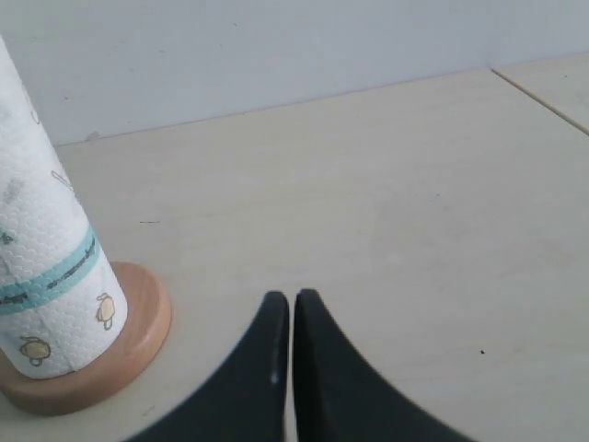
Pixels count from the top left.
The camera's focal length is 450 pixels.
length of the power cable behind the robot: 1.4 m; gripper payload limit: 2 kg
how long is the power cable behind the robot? 1.4 m
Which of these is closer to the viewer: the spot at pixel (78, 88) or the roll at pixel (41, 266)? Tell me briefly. the roll at pixel (41, 266)
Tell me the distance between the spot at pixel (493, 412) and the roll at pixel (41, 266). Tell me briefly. Roughly 10.6 in in a straight line.
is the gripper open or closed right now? it looks closed or almost closed, with the two dark fingers nearly touching.
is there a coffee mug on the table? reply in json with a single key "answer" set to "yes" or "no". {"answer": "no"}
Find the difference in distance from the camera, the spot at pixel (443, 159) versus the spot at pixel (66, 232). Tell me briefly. Estimated 9.4 in.
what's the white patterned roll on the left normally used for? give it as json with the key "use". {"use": "wiping up spills and drying things"}
